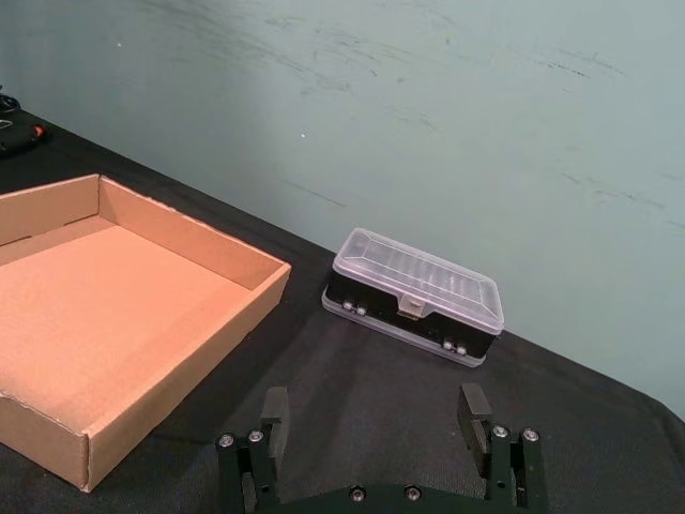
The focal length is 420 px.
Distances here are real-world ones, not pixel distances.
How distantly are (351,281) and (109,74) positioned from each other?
753 mm

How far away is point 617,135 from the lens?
0.568 m

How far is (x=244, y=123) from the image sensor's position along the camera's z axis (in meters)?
0.755

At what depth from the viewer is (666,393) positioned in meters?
0.673

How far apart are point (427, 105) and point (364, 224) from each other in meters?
0.223

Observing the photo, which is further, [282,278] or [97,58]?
[97,58]

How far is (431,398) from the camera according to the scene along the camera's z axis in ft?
1.066

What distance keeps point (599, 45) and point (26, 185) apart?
0.683m

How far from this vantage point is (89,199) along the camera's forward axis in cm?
37.6

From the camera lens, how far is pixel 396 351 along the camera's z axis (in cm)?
36.1

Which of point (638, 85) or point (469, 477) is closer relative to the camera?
point (469, 477)

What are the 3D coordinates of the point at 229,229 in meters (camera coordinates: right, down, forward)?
(-0.119, -0.030, 0.447)

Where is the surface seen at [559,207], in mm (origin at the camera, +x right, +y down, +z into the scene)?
(325, -76, 625)

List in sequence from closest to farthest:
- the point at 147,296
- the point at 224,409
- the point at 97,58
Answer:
the point at 224,409 → the point at 147,296 → the point at 97,58

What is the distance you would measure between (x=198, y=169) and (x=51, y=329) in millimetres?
610

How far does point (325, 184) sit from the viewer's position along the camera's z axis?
0.744m

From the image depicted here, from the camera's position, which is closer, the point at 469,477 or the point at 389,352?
the point at 469,477

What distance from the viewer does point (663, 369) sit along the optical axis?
659 mm

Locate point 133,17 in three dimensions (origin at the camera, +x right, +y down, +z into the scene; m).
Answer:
(-0.377, -0.435, 0.756)

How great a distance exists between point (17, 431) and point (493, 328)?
12.65 inches

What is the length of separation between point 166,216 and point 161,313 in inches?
3.91

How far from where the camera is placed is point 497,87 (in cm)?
59.7

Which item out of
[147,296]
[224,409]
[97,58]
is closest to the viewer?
[224,409]
